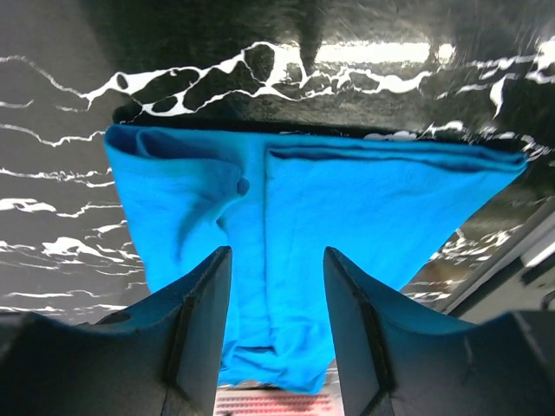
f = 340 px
Question: Work out how far the blue cloth located at (276, 197) is from the camera's viewpoint. Report lengths in inches.
Answer: approximately 8.1 in

